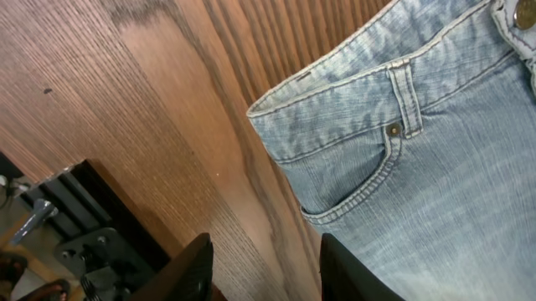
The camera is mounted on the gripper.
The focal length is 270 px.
What is the forward (approach-axis) distance from the jaw tips to the denim (centimetres)? Roughly is fine. Answer: 11 centimetres
The denim, left or right of the fingertips, and how much (centimetres)? Roughly is fine. Answer: right: 12 centimetres
